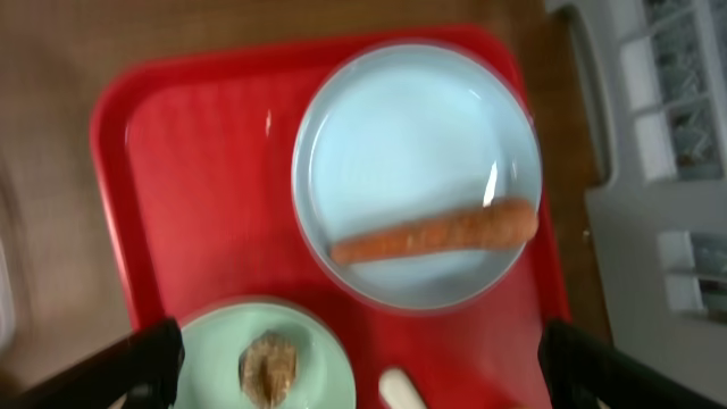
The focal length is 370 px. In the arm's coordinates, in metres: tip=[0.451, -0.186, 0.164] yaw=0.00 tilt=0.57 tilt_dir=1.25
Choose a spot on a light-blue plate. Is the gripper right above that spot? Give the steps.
Light-blue plate: pixel (417, 145)
Spot straight below the gripper: (315, 272)
Gap right in the picture ≈ 0.073 m
Gap up in the picture ≈ 0.092 m
Picture right, in the arm's axes = (cos(yaw), sin(yaw)) = (cos(0.00), sin(0.00)) = (1.000, 0.000)
Picture up, in the arm's axes = (-sin(yaw), cos(yaw)) = (0.000, 1.000)
Move = gap right × picture right + gap up × picture up = 0.073 × (1.000, 0.000) + 0.092 × (0.000, 1.000) = (0.073, 0.092) m
Goal = tip + move = (0.451, -0.186) + (0.073, 0.092) = (0.524, -0.094) m
Length of the move = √(0.073² + 0.092²) = 0.117 m
Lined up (within 0.02 m)? 0.117 ≥ 0.02, so no
